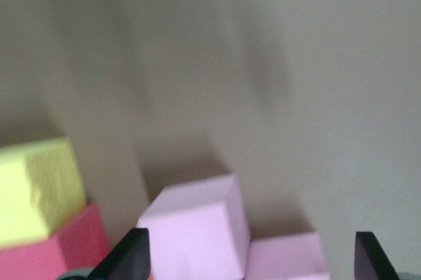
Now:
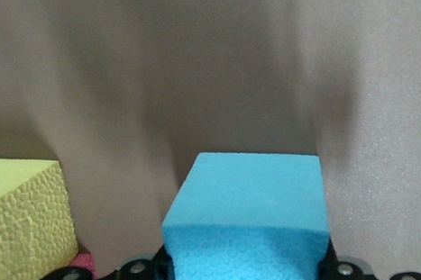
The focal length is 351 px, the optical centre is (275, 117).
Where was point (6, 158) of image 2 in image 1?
[33, 144]
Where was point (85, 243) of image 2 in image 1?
[91, 195]
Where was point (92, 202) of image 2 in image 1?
[93, 164]
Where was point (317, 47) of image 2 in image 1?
[213, 37]
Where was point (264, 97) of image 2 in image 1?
[189, 73]
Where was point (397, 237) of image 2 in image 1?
[289, 147]
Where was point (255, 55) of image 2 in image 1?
[179, 49]
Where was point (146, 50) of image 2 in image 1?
[114, 58]
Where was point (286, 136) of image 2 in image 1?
[207, 94]
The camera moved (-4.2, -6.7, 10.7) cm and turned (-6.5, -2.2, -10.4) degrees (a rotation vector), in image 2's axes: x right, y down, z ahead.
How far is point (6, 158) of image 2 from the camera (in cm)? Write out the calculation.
Same point in image 1: (33, 144)
Lens distortion: small
With the camera's turn undone = (33, 144) rotated by (6.5, 2.2, 10.4) degrees = (54, 62)
Disparity in y = 62 - 158 = -96 px
Pixels from centre = 62 - 117 = -55 px
Depth = (focal length × move down - pixels from centre × move ahead) / disparity = (351 × (-6.7) - (-55) × 10.7) / (-96) = (-2351.7 - (-588.5)) / (-96) = -1763.2 / (-96) = 18.4 cm
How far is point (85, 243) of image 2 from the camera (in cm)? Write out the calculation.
Same point in image 1: (91, 195)
Lens distortion: small
With the camera's turn undone = (91, 195) rotated by (6.5, 2.2, 10.4) degrees = (103, 121)
Disparity in y = 121 - 243 = -122 px
Pixels from centre = 121 - 117 = 4 px
Depth = (focal length × move down - pixels from centre × move ahead) / disparity = (351 × (-6.7) - 4 × 10.7) / (-122) = (-2351.7 - 42.8) / (-122) = -2394.5 / (-122) = 19.6 cm
